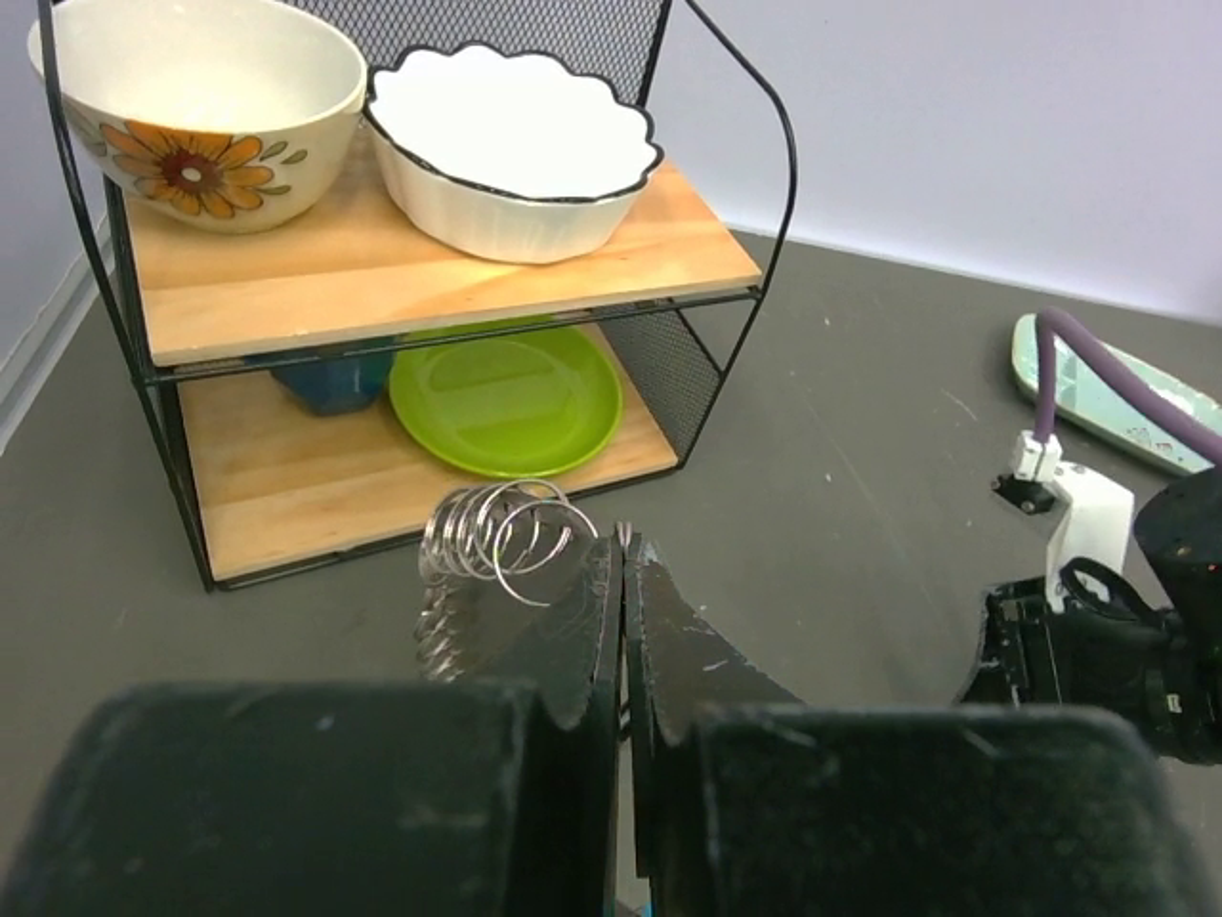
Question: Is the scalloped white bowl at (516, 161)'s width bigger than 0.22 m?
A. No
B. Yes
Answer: A

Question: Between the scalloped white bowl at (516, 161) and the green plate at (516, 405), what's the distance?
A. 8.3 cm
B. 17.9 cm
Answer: B

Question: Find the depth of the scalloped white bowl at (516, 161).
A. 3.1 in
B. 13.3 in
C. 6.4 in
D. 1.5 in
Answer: B

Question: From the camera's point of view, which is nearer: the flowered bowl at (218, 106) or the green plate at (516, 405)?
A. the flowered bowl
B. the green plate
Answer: A

